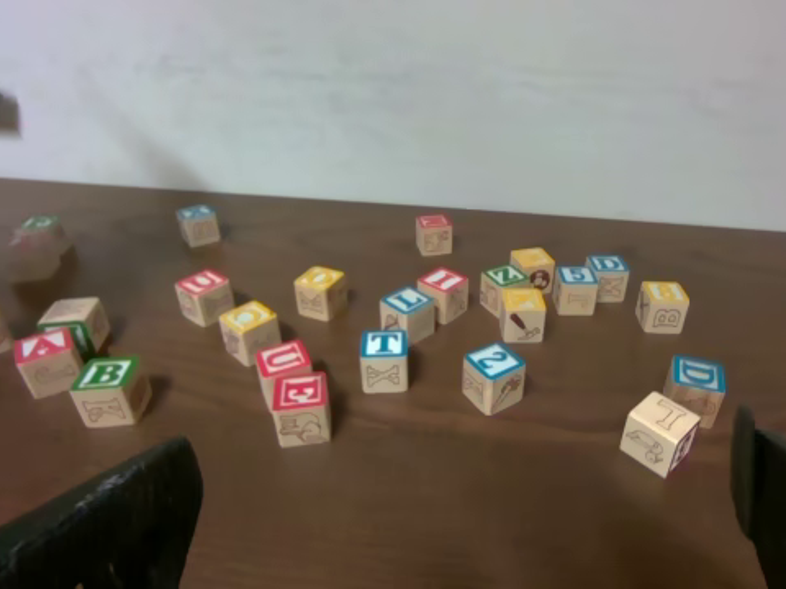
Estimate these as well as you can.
From the hand's current position, the red-faced cube located at 442,285 is to the left.
The gap between the jaw tips and the block located at 660,422 is about 23.6 centimeters.
The camera depth at the red-faced cube located at 442,285 is 41.5 centimeters.
